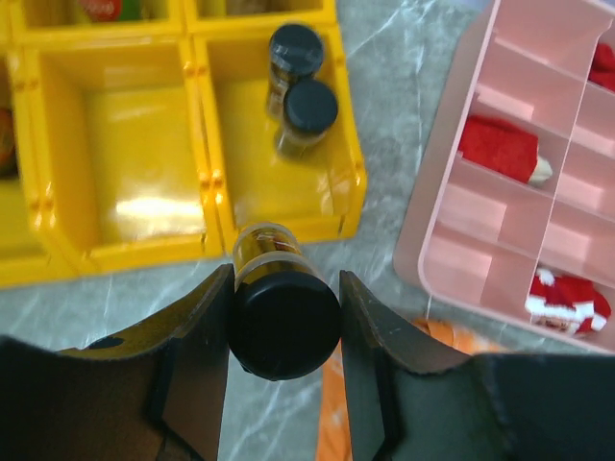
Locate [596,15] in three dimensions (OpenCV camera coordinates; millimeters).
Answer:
(271, -203, 349)

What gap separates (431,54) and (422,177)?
144 millimetres

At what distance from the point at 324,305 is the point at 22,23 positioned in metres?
0.306

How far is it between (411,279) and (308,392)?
5.96 inches

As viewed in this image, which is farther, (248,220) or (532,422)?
(248,220)

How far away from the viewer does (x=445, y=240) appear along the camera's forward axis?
1.272 ft

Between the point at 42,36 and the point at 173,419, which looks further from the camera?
the point at 42,36

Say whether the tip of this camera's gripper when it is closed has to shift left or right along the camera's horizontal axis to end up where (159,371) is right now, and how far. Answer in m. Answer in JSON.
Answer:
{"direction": "left", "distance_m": 0.021}

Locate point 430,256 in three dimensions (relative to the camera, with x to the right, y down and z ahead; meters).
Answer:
(0.129, 0.025, 0.391)

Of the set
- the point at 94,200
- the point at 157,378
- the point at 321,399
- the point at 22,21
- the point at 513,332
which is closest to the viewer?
the point at 157,378

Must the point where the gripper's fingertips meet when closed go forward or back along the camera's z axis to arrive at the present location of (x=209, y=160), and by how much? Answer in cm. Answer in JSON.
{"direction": "forward", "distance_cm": 13.7}

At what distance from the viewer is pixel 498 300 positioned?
14.57 inches

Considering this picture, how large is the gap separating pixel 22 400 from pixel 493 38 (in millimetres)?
413

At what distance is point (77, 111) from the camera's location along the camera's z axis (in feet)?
1.068

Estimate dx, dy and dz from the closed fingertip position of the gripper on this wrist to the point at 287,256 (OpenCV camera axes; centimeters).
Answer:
(-0.1, -0.8, -0.4)

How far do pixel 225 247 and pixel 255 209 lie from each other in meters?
0.059

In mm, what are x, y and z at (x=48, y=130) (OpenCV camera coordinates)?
(-189, -75, 273)

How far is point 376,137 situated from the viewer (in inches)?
15.41

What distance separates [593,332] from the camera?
1.232ft

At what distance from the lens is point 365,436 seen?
8.7cm

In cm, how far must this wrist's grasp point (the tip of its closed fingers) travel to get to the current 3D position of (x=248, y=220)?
22.5

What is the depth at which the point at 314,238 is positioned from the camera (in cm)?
34.4

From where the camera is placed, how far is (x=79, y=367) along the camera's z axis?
4.5 cm

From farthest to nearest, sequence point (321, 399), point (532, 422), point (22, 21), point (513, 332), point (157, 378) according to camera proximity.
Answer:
point (513, 332) > point (321, 399) > point (22, 21) > point (157, 378) > point (532, 422)

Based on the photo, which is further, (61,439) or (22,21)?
(22,21)

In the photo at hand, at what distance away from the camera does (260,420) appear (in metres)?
0.362

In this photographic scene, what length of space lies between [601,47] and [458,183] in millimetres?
195
